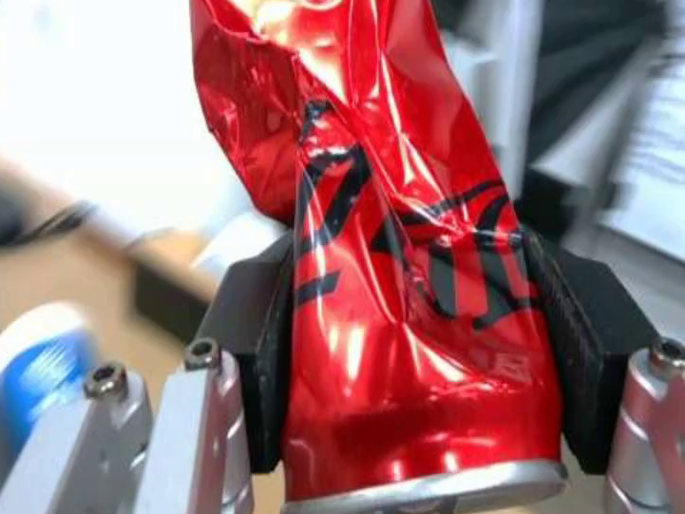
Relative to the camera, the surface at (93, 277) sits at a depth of 24.5 inches.
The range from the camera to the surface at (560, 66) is 37.5 inches.
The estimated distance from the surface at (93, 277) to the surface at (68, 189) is 7.7 inches.
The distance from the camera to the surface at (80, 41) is 29.2 inches.
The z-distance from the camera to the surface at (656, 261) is 81.1 inches.
